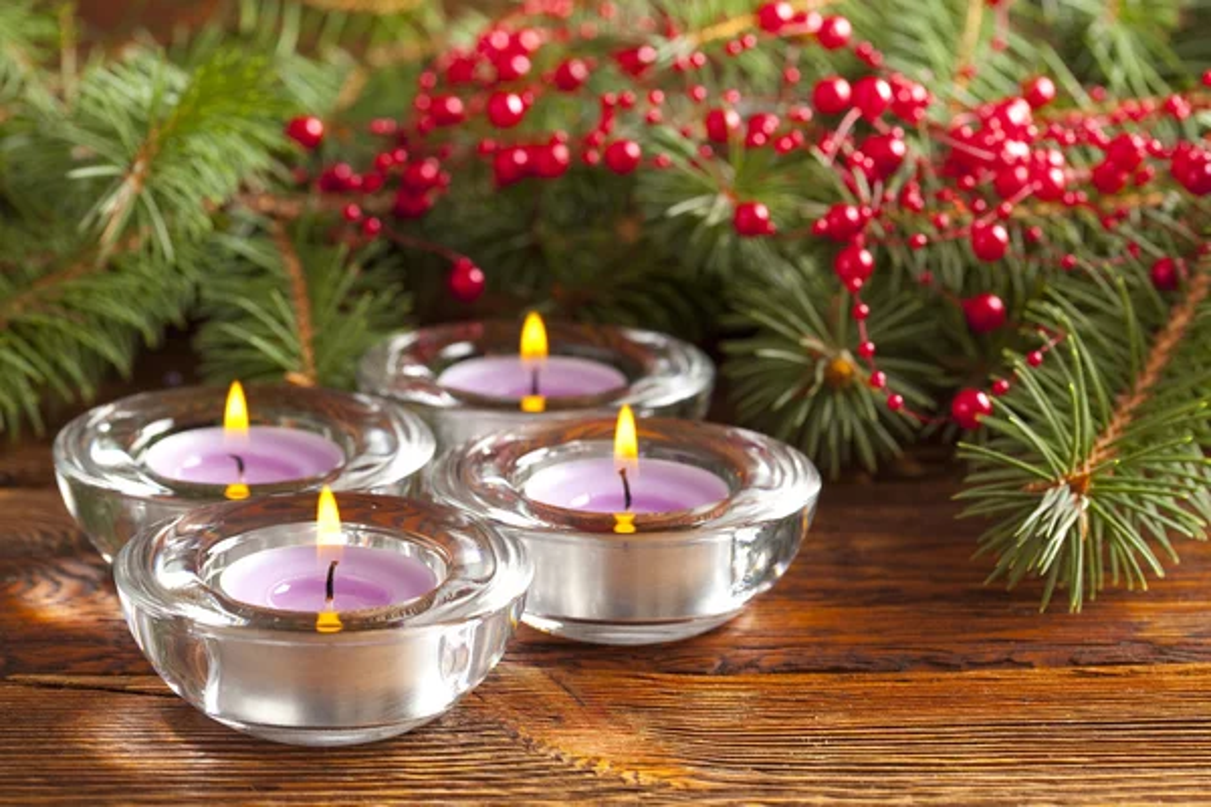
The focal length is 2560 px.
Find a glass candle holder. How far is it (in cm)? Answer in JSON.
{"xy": [319, 648], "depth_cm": 43.4}
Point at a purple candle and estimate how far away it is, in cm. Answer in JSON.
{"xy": [327, 573], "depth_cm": 46.8}
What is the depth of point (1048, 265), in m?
0.555
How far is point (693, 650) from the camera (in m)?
0.488
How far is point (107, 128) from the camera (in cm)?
56.5
